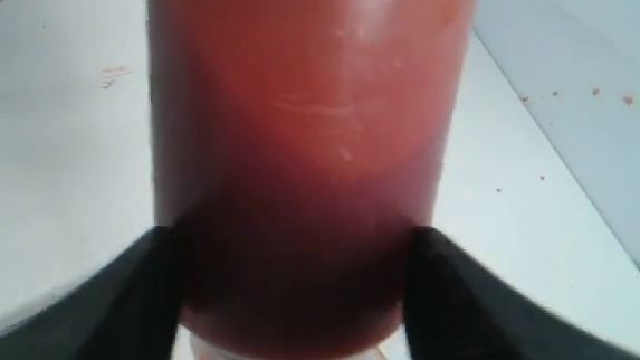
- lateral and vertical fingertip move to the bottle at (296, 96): 0 millimeters right and 49 millimeters up
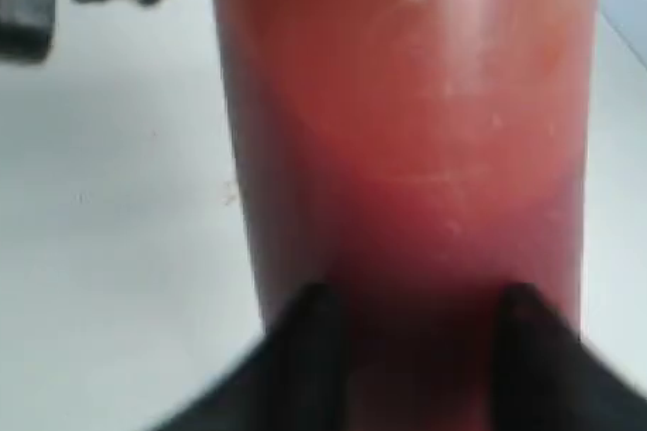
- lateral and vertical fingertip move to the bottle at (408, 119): 1 millimeter left and 47 millimeters up
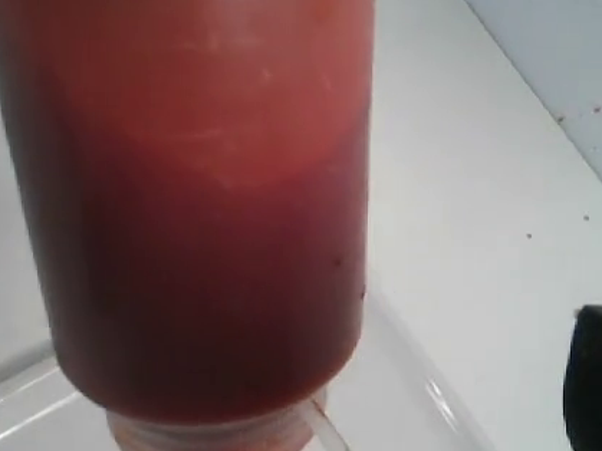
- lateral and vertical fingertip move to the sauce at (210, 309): 9 millimeters left and 25 millimeters up
